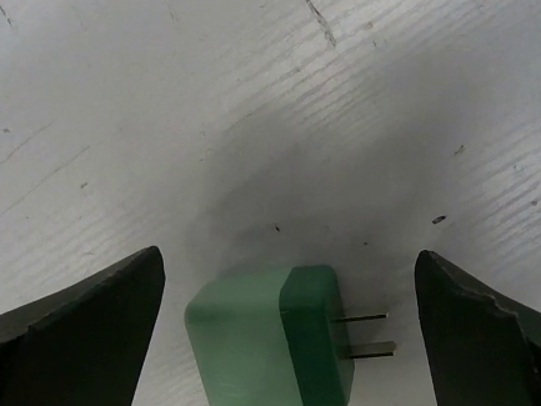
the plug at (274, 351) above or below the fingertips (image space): Below.
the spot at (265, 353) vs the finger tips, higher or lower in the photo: Lower.
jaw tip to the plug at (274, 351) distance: 2.6 centimeters.
